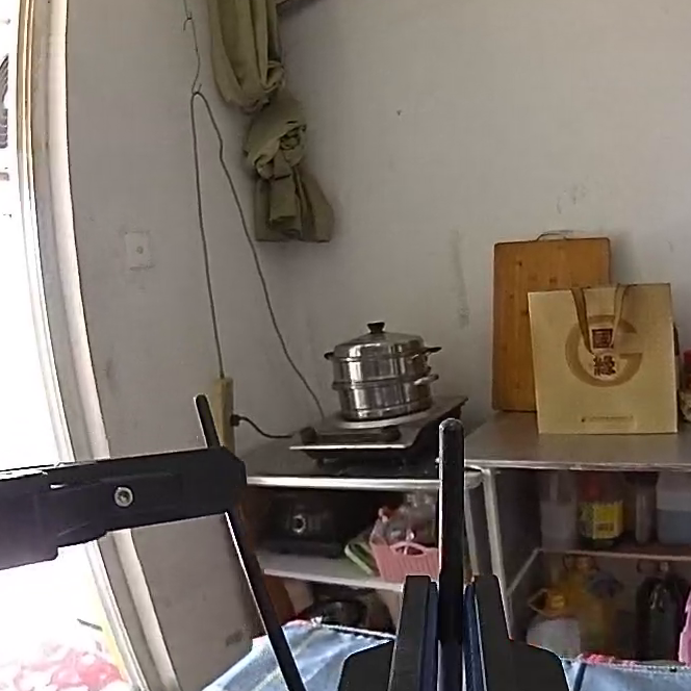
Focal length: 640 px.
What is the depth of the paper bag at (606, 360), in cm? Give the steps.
True size ≈ 30.5 cm
Endpoints: (533, 364), (675, 357)
Size in the image = √((675 − 533)² + (364 − 357)²) = 142 px
Depth = focal length × true size / size in the image = 640 × 30.5 / 142 = 137.5 cm
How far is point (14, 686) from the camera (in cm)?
168.4
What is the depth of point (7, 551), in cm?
9.0
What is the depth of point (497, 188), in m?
1.59
